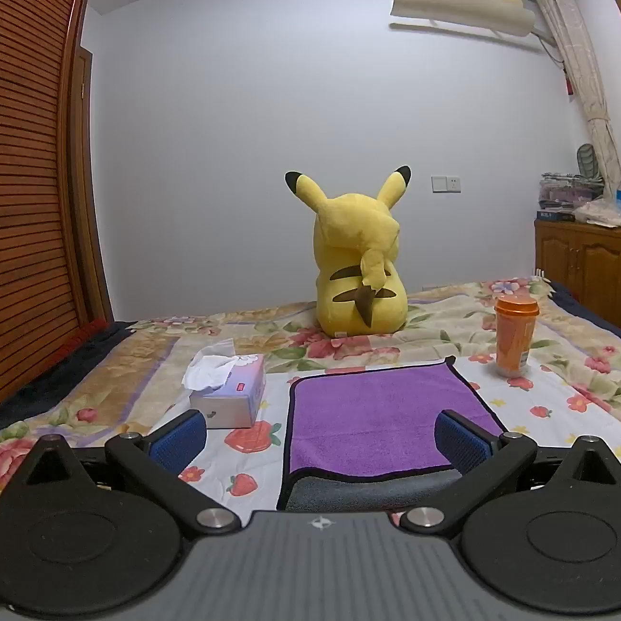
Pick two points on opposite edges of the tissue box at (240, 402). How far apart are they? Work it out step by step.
Actual size ≈ 7.3 cm
Edges: (226, 381), (254, 423)
Apparent size = √((254 - 226)² + (423 - 381)²) = 50 px
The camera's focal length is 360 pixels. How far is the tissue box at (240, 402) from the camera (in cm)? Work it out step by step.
Depth = focal length × actual size / apparent size = 360 × 7.3 / 50 = 52.6 cm
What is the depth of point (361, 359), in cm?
74.7
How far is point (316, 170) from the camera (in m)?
1.713
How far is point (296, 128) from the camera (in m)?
1.632
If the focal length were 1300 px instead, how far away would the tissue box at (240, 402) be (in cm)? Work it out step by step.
Depth = focal length × actual size / apparent size = 1300 × 7.3 / 50 = 189.8 cm
